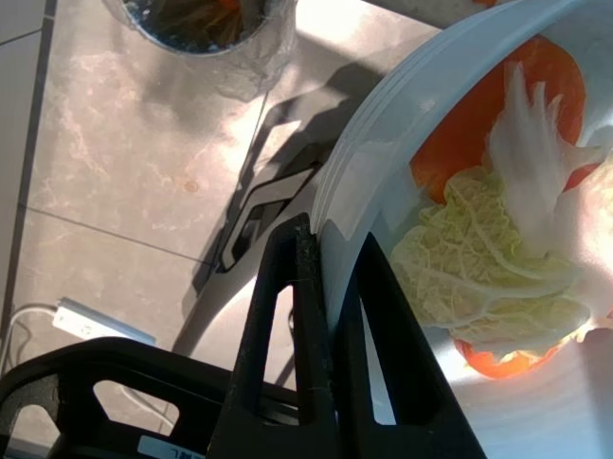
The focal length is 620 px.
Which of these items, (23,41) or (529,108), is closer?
(529,108)

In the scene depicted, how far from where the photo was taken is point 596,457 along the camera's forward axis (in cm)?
21.4

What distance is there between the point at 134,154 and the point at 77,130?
4.19 inches

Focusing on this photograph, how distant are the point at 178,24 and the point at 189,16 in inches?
0.71

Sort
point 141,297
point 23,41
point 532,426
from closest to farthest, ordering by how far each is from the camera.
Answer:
1. point 532,426
2. point 23,41
3. point 141,297

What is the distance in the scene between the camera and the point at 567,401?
0.23 m

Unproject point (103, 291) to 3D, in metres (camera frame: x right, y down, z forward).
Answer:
(-0.411, 0.124, 1.210)

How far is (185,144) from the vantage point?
3.515 feet

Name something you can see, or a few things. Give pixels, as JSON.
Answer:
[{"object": "scraps", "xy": [527, 221]}]

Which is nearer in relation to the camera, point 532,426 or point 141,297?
point 532,426

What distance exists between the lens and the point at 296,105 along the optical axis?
1035 millimetres

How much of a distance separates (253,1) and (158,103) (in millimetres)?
351

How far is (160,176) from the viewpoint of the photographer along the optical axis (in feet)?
3.60

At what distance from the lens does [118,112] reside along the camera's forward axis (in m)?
1.05

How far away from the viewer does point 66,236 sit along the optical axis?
115.7cm

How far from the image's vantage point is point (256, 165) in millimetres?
1084

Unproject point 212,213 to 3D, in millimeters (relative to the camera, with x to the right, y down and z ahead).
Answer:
(-175, -29, 1129)

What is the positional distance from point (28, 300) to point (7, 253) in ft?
0.59
